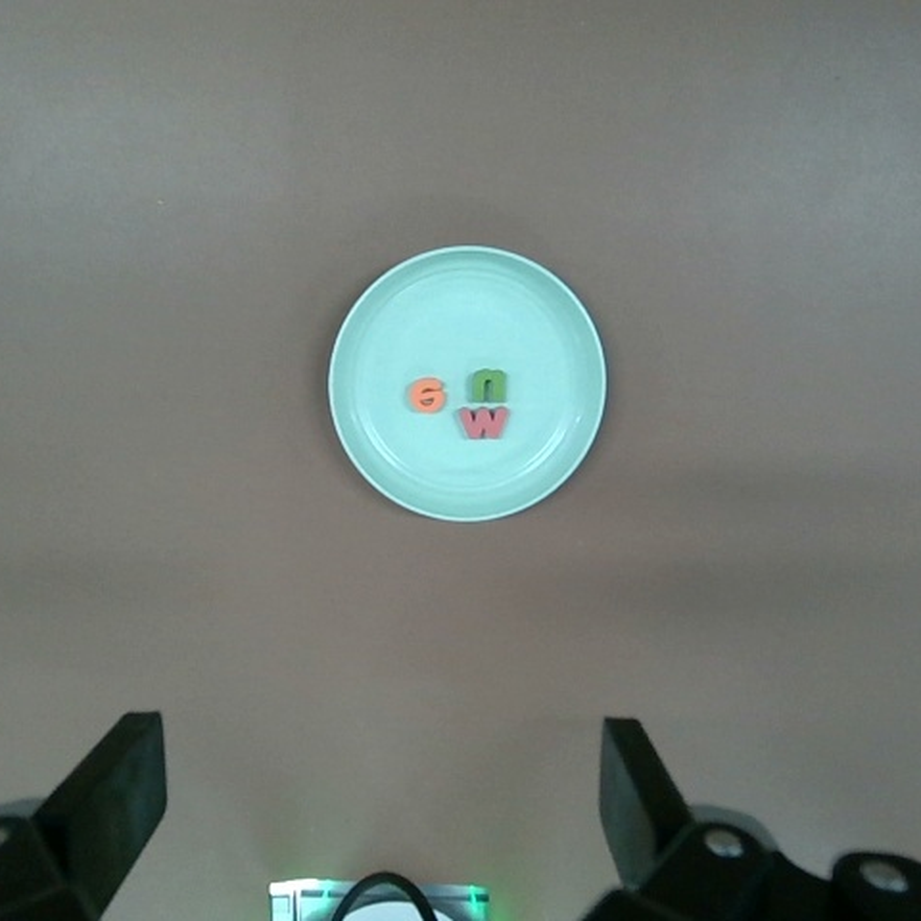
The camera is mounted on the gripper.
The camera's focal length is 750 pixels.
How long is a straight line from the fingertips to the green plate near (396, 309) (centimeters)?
41.2 centimeters
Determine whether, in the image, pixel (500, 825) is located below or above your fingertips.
below
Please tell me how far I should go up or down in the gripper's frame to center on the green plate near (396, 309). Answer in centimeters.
up 12.7 centimeters
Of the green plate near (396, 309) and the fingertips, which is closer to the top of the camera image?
the green plate near (396, 309)
